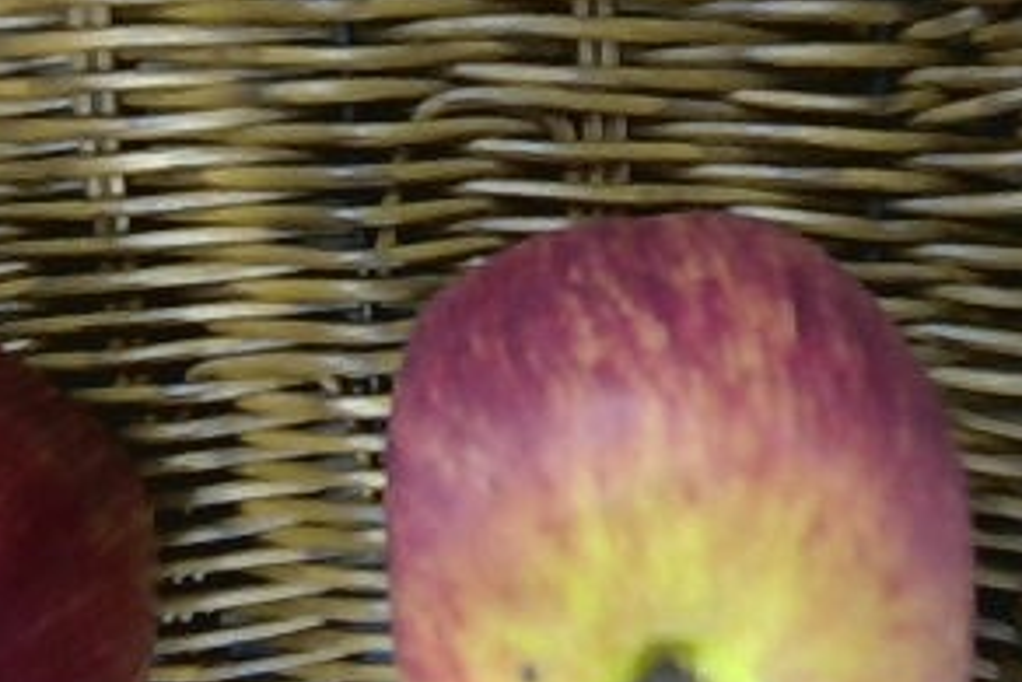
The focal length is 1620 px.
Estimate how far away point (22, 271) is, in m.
0.212
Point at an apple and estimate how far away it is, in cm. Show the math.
Location: (673, 480)
Endpoints: (393, 588), (970, 550)
Size in pixels = √((970 - 393)² + (588 - 550)²) = 578 px
Physical size ≈ 5.5 cm
Depth = focal length · physical size / size in pixels = 1620 · 5.5 / 578 = 15.4 cm
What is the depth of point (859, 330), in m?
0.164
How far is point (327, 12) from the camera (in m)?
0.201
